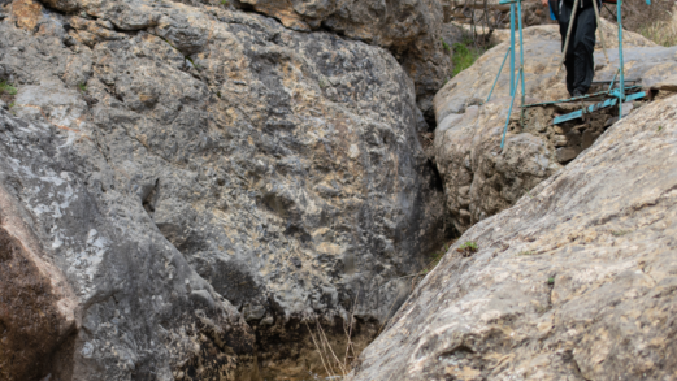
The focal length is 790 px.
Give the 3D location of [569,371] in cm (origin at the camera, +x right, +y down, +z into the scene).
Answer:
(79, 63, 284)

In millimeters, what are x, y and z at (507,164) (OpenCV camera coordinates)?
(1635, -247, 8091)

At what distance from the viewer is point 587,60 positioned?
7.74 m

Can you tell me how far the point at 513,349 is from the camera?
3059mm

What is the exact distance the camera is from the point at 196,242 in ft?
24.1

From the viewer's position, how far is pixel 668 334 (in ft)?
8.78

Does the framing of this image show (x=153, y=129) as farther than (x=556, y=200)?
Yes

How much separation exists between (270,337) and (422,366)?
15.7 ft

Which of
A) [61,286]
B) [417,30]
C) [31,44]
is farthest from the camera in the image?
[417,30]

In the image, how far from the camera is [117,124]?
7.36 metres

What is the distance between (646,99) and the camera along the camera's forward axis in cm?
734

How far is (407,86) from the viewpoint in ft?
33.5

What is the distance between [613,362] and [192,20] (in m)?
6.61

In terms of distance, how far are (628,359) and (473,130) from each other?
6.40 m

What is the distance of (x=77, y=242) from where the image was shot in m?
5.99

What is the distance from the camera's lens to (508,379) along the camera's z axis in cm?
292

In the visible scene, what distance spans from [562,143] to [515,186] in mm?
587

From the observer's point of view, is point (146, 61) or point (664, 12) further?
point (664, 12)

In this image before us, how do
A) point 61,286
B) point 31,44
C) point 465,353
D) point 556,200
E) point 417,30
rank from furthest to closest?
point 417,30 → point 31,44 → point 61,286 → point 556,200 → point 465,353

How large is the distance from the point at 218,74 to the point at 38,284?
349cm

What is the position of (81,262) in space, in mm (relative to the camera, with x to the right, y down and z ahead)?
(-1985, 550, 5899)

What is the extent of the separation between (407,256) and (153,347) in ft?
12.1

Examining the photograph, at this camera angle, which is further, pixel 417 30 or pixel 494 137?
pixel 417 30
